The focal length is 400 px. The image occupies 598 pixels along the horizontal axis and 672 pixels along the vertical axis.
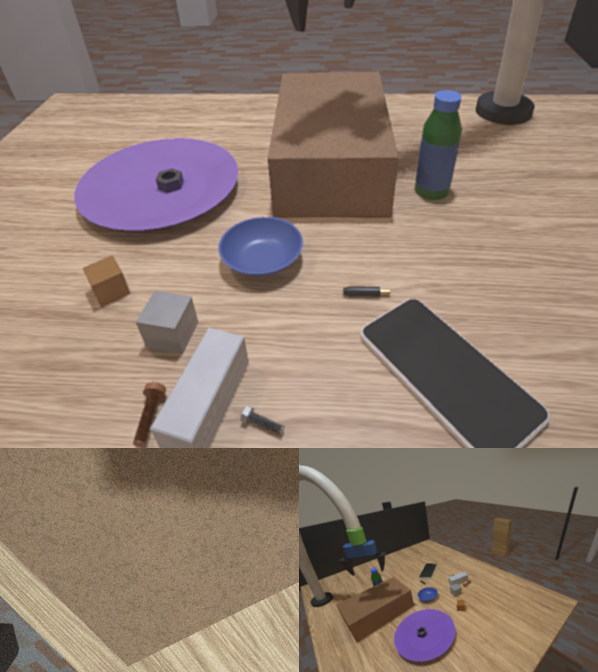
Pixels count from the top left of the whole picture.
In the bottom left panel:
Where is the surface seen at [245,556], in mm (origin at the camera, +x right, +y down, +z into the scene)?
(50, -2, 202)

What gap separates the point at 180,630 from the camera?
0.776 ft

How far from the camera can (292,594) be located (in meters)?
0.308

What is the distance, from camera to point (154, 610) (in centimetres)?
23.2

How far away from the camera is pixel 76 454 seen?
7.70 inches

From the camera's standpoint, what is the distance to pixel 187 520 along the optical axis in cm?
19.9

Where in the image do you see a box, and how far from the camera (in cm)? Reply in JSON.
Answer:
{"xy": [237, 457], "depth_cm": 17.7}

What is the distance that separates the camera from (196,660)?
1.196 feet

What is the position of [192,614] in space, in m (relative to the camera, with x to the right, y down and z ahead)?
(0.025, 0.031, 0.229)

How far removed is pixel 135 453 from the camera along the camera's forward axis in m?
0.188

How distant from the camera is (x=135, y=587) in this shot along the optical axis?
227mm
